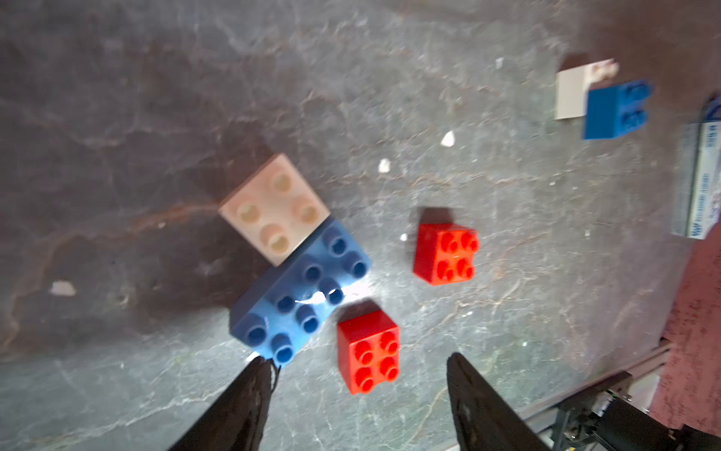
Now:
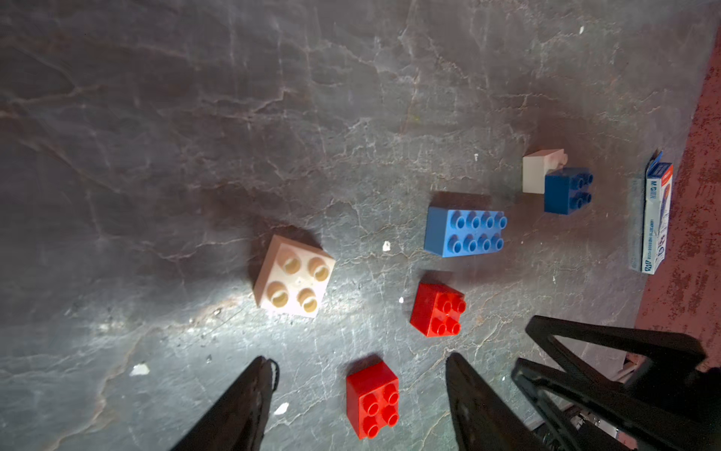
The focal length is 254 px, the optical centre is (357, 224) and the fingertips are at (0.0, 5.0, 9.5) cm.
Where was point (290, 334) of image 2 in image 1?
[262, 263]
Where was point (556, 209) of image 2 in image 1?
[599, 132]
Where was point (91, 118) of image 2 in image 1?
out of view
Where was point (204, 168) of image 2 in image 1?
[126, 21]
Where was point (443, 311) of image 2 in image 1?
[450, 253]
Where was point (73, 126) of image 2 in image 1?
out of view
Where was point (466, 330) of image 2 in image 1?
[482, 283]
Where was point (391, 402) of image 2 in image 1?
[390, 353]
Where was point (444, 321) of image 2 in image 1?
[452, 264]
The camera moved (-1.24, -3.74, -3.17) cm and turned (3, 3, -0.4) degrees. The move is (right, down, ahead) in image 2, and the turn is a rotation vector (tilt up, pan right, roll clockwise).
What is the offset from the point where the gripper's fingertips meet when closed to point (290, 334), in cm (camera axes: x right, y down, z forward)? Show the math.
In image 1: (262, 263)
Lens distortion: small, but non-square pixels can throw off triangulation
Depth ≈ 15.2 cm
Right of the camera ≈ -4.1 cm
Down from the camera ≈ 6.2 cm
Offset = (right, down, depth) - fingertips = (-4.1, 6.2, 15.2) - (0.0, 5.0, 9.5) = (-4.1, 1.2, 5.7) cm
Between the fingers? no
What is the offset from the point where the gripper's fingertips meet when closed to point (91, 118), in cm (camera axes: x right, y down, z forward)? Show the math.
In image 1: out of view, so can't triangulate
Depth ≈ 9.7 cm
Right of the camera ≈ -10.2 cm
Down from the camera ≈ -3.8 cm
Offset = (right, down, depth) - fingertips = (-10.2, -3.8, 9.7) - (0.0, 5.0, 9.5) = (-10.2, -8.8, 0.2) cm
Between the fingers? no
